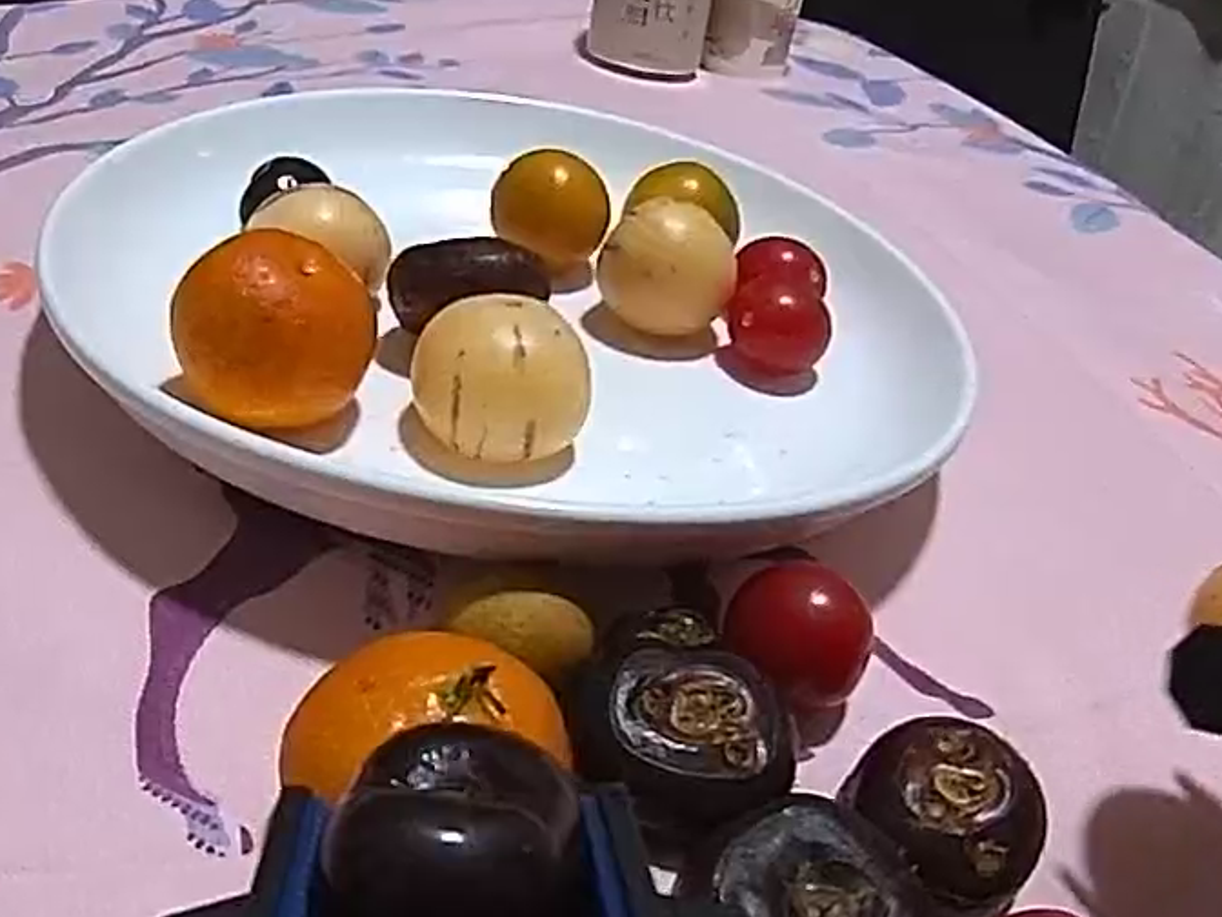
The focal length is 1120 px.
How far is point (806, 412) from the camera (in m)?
0.30
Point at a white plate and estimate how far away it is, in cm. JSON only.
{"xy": [691, 461], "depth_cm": 27.2}
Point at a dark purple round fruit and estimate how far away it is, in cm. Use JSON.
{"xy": [831, 896], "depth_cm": 16.3}
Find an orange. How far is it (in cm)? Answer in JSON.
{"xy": [266, 313], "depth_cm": 23.5}
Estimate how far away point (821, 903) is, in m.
0.16
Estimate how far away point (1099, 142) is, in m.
1.60
